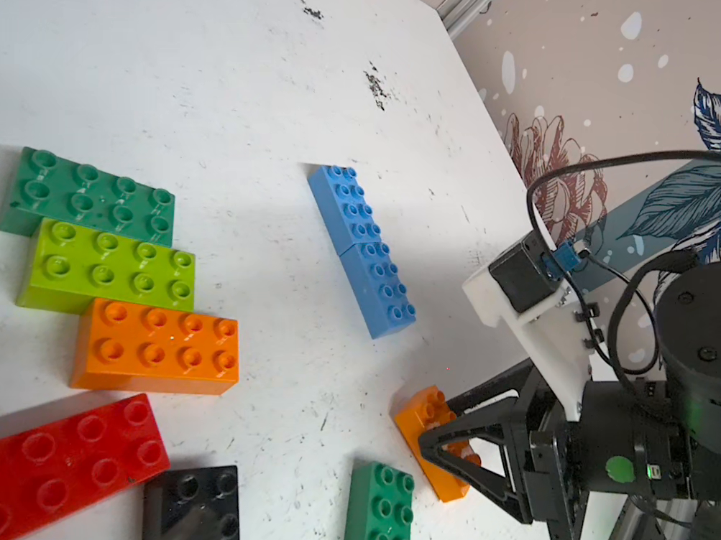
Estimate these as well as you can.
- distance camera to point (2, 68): 28cm.
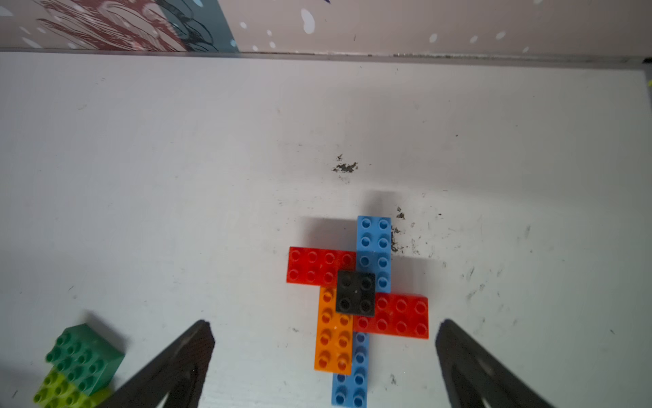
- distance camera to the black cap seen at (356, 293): 19cm.
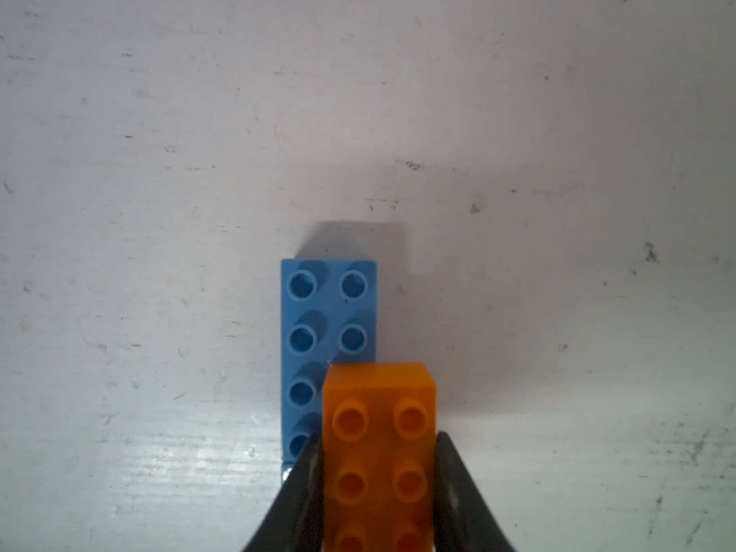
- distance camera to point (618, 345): 13cm.
